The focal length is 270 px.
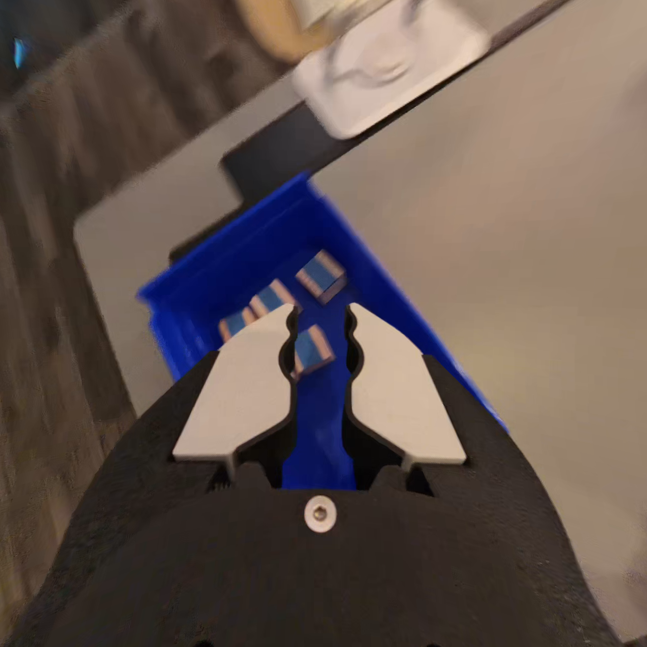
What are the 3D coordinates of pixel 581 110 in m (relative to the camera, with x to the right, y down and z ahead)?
(0.304, -0.251, 0.320)

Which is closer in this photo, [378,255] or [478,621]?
[478,621]

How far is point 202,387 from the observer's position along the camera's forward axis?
8.0 centimetres

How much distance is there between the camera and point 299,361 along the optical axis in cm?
29.0

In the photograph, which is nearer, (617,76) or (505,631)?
(505,631)

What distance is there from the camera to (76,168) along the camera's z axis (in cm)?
154.8

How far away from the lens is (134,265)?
41.0 cm

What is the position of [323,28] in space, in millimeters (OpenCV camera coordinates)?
(0, -268, 247)

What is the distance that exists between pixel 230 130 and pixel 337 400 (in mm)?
435

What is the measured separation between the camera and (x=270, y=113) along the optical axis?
41.2 centimetres

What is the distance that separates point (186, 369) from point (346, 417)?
238 millimetres

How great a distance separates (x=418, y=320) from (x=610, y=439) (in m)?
0.234

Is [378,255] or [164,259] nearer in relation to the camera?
[378,255]

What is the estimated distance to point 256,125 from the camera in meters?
0.413

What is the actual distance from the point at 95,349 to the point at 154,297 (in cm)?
136.2

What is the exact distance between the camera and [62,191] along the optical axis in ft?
5.039

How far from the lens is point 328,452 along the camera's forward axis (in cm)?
30.9

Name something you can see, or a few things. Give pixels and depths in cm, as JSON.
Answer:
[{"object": "blue bin", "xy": [224, 258], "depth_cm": 29.8}]
